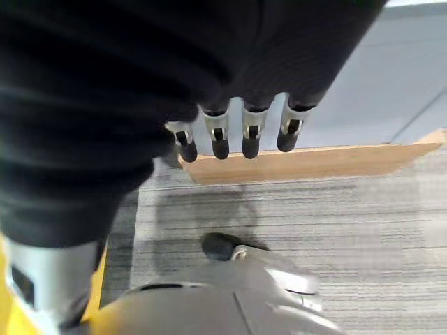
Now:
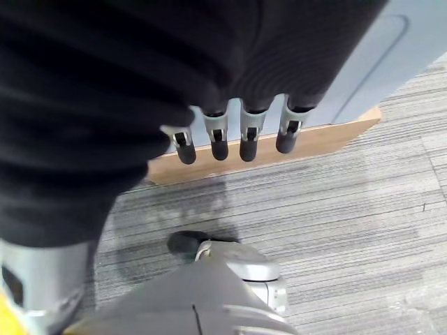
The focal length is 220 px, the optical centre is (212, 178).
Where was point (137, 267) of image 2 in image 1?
[171, 260]
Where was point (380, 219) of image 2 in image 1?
[430, 254]
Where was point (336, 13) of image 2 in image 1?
on the gripper
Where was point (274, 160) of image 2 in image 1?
[317, 175]
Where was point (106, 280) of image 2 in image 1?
[142, 267]
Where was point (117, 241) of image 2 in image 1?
[157, 233]
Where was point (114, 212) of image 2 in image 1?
[158, 205]
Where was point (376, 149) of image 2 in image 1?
[432, 177]
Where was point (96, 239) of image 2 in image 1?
on the gripper
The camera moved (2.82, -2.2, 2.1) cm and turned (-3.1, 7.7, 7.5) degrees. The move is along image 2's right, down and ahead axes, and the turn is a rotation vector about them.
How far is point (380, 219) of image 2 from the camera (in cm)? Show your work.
Match in image 1: (430, 254)
Lens distortion: small
Without the rotation = (430, 254) rotated by (3.1, -7.7, -7.5) degrees = (382, 210)
Shift in y = 210 - 219 = -9 px, too small to triangulate
Estimated depth ≈ 59.3 cm
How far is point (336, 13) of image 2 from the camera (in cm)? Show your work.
Match in image 1: it moves with the camera, so can't triangulate
Estimated depth ≈ 5.7 cm
